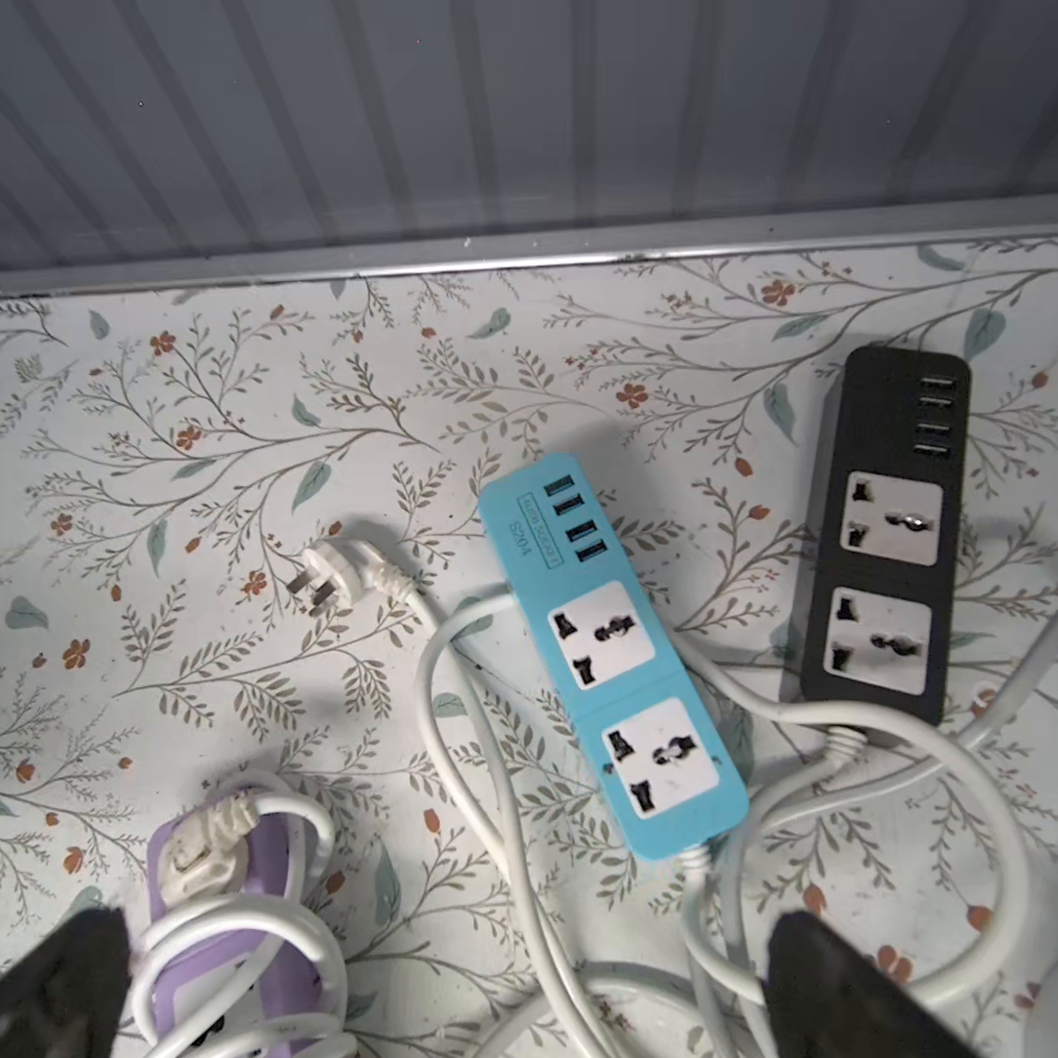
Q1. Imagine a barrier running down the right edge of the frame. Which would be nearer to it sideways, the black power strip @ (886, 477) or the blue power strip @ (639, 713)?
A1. the black power strip

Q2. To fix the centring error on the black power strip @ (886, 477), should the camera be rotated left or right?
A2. right

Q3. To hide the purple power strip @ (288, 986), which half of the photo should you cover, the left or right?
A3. left

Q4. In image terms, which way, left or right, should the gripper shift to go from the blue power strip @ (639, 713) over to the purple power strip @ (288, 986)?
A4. left

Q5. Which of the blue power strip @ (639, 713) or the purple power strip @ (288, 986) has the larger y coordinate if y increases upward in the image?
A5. the blue power strip

